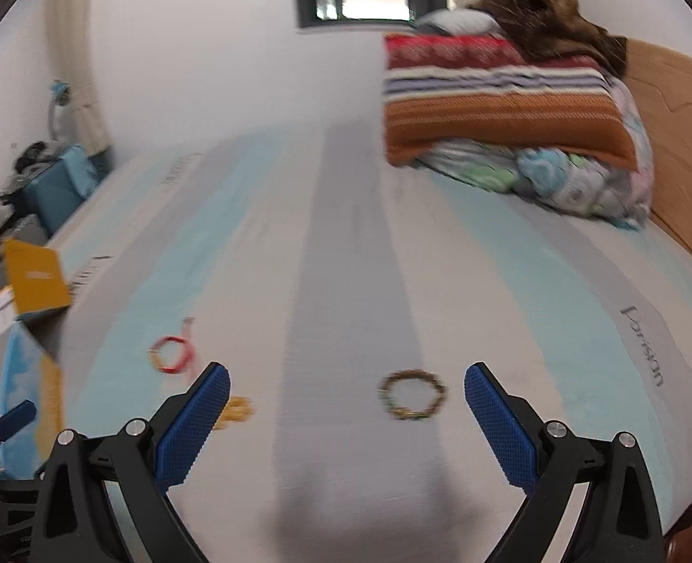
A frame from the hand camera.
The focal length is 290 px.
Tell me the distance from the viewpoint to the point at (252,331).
34.0 cm.

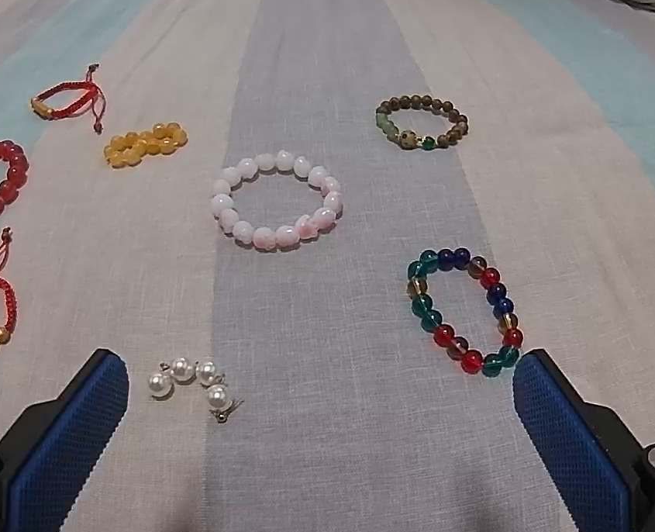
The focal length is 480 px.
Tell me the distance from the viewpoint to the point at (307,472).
17.8 cm.

